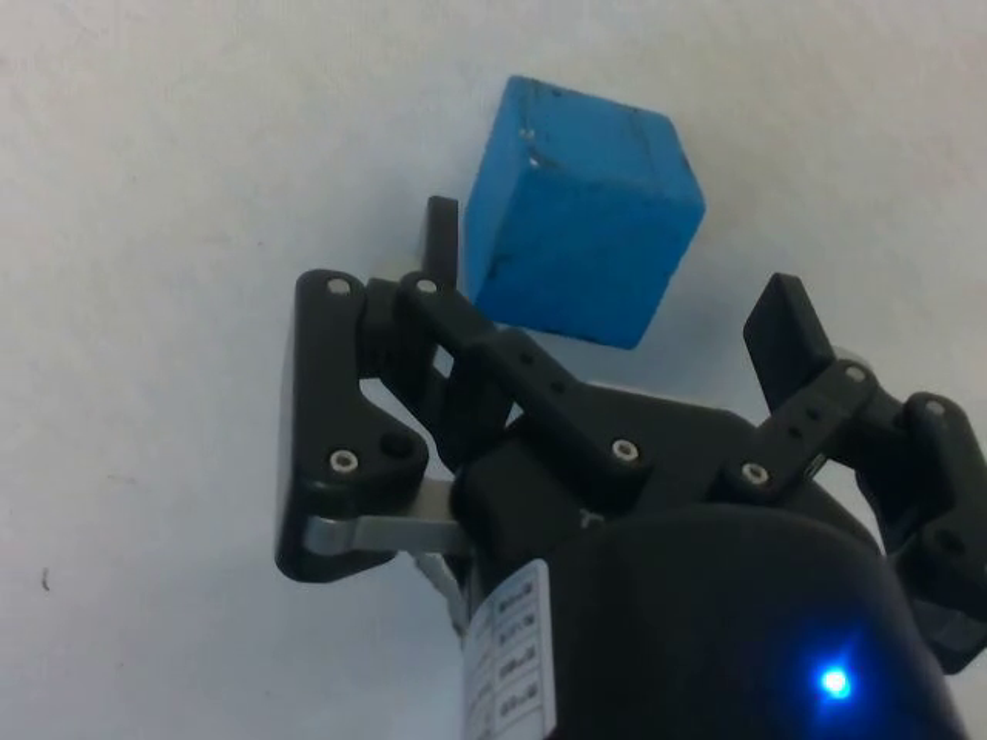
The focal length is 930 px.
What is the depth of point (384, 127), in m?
0.267
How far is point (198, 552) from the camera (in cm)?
39.2
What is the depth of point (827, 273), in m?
0.312
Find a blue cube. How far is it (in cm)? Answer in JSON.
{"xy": [583, 208], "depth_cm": 22.8}
